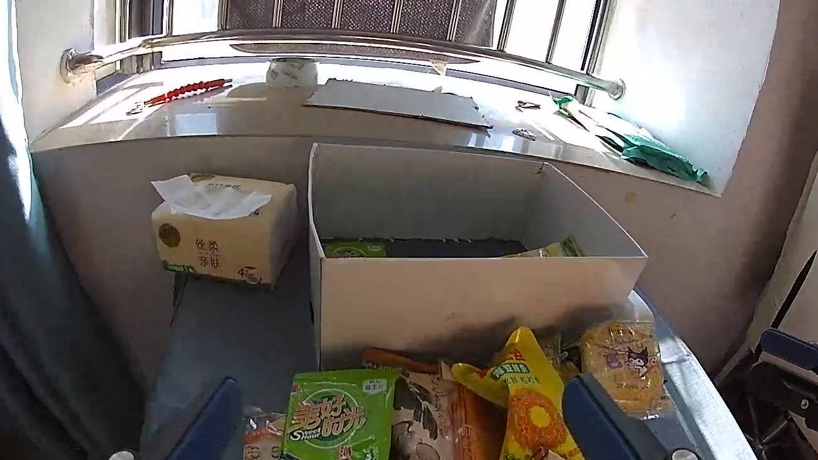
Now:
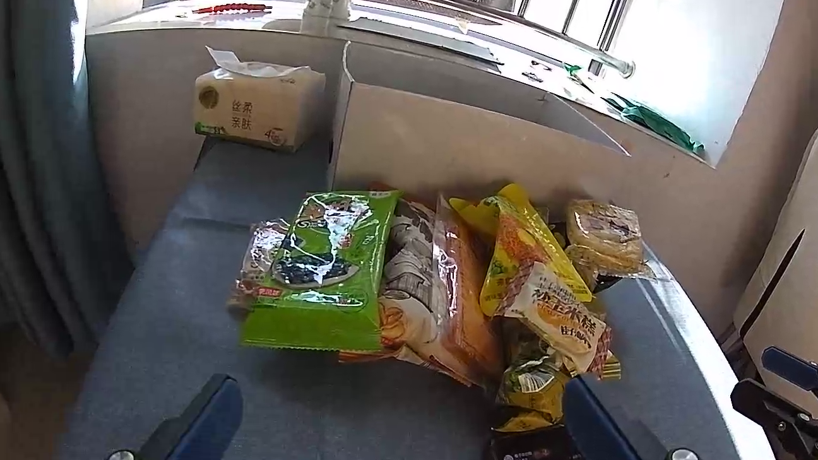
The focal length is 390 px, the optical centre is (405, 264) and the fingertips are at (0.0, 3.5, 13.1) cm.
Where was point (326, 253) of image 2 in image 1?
out of view
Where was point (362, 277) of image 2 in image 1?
out of view
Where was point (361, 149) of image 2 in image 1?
[345, 322]
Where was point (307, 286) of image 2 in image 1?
out of view
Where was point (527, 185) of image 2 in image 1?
[535, 316]
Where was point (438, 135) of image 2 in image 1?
[431, 295]
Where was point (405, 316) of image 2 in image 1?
out of view
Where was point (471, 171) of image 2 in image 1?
[473, 320]
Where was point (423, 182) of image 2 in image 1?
[421, 335]
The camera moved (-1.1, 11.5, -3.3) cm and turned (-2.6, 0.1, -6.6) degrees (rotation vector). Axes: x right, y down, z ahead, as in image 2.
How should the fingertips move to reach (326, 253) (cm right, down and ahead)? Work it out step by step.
Same point in image 1: out of view, so can't triangulate
Estimated depth ≈ 23.5 cm
Right of the camera = (x − centre x) × depth ÷ focal length = (326 − 405) × 23.5 ÷ 390 = -4.8 cm
Down from the camera = (y − centre y) × depth ÷ focal length = (253 − 264) × 23.5 ÷ 390 = -0.7 cm
Offset = (right, down, depth) − fingertips = (-4.8, -0.7, 23.5) − (0.0, 3.5, 13.1) = (-4.8, -4.2, 10.4) cm
If I closed now, would that point be between the fingertips? no
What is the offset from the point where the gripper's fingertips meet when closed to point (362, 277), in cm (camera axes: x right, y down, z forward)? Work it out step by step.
Same point in image 1: out of view, so can't triangulate
Estimated depth ≈ 21.7 cm
Right of the camera = (x − centre x) × depth ÷ focal length = (362 − 405) × 21.7 ÷ 390 = -2.4 cm
Down from the camera = (y − centre y) × depth ÷ focal length = (277 − 264) × 21.7 ÷ 390 = 0.7 cm
Offset = (right, down, depth) − fingertips = (-2.4, 0.7, 21.7) − (0.0, 3.5, 13.1) = (-2.4, -2.8, 8.6) cm
If I closed now, would that point be between the fingertips? no
